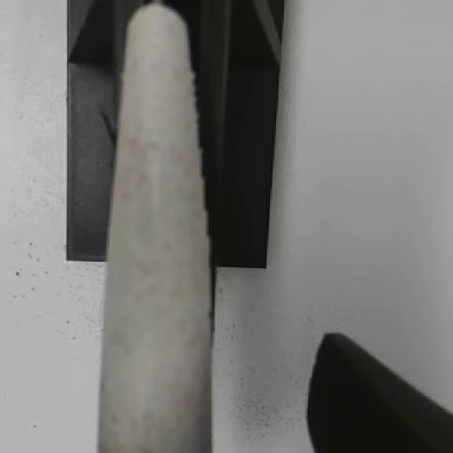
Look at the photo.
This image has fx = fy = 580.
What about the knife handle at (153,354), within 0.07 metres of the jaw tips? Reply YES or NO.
YES

